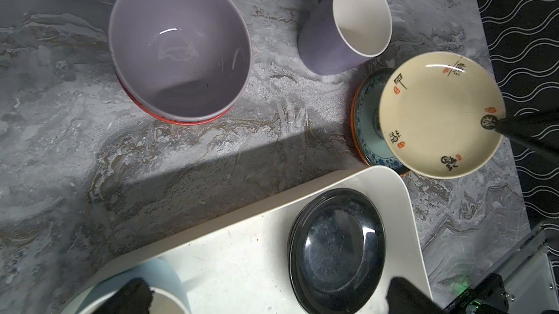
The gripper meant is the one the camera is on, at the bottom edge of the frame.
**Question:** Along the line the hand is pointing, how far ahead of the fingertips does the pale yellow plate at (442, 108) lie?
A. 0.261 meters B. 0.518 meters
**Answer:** A

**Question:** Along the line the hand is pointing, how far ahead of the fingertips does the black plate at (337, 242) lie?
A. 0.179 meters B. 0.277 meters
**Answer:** A

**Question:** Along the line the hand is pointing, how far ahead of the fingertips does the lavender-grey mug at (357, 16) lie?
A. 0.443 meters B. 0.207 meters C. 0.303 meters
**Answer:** C

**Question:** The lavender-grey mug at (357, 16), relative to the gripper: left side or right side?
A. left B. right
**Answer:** B

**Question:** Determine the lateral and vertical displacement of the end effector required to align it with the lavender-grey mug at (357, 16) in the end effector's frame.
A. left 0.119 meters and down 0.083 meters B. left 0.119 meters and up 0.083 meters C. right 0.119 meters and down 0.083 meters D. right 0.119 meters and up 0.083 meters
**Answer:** D

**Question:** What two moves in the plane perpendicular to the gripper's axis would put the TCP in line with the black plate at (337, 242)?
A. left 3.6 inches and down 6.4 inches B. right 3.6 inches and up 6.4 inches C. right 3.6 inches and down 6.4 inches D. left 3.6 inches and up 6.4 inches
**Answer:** C

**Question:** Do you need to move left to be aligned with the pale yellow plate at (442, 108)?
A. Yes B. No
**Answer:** B

